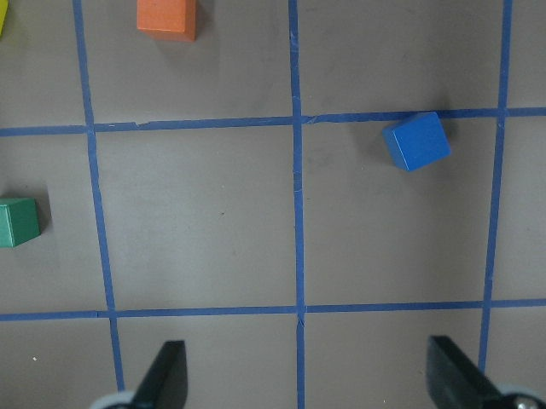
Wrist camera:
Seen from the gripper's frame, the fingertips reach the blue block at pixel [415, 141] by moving 135 millimetres right, 95 millimetres up and 269 millimetres forward.
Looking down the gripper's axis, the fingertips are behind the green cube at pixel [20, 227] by 300 millimetres.
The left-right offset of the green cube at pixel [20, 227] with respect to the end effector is 309 millimetres left.
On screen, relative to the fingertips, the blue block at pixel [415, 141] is higher.
